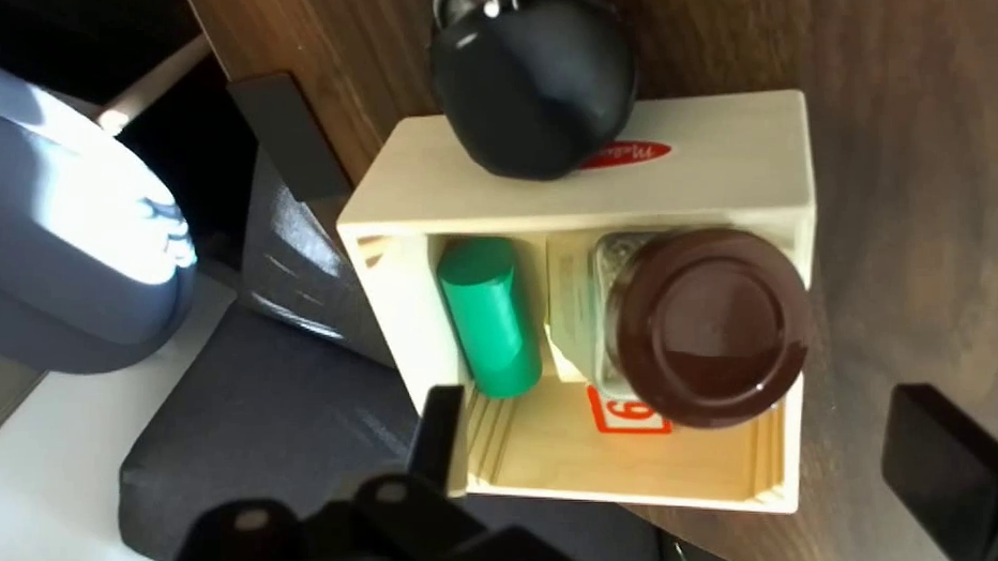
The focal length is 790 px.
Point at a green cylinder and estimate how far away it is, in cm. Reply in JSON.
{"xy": [479, 272], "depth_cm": 27.9}
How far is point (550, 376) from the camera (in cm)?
33.0
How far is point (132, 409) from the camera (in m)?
1.572
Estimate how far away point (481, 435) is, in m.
0.315
